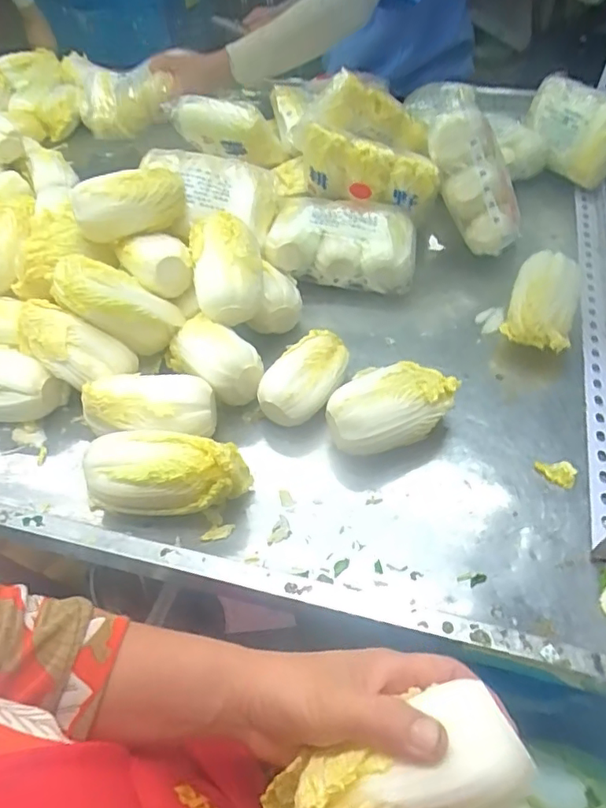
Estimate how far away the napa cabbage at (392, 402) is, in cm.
56.3
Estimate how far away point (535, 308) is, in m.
0.606
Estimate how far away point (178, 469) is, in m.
0.494
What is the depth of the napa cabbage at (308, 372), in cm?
60.7
